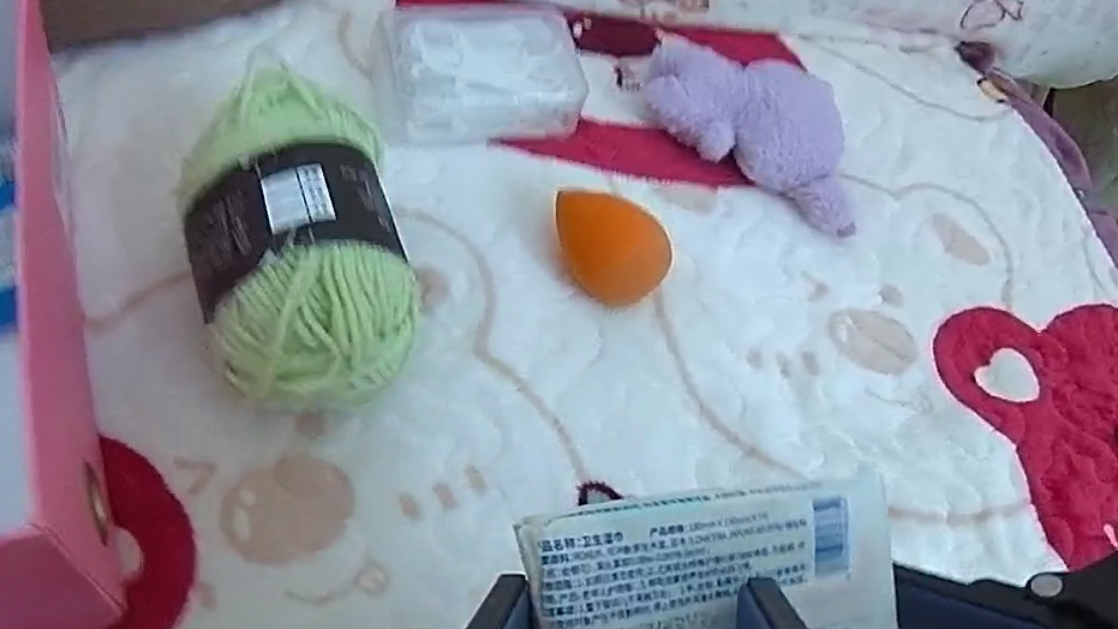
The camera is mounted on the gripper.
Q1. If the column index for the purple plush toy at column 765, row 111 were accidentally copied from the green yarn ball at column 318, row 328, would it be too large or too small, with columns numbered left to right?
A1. too small

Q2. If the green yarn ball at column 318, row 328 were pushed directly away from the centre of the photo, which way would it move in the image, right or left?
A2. left

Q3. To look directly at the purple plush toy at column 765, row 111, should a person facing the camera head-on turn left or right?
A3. left

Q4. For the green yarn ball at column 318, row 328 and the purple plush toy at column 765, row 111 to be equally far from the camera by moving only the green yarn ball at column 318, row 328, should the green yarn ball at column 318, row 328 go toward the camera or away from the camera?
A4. away from the camera

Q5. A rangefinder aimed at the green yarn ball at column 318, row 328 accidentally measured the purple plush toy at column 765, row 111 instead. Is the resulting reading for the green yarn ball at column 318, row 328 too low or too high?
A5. too high

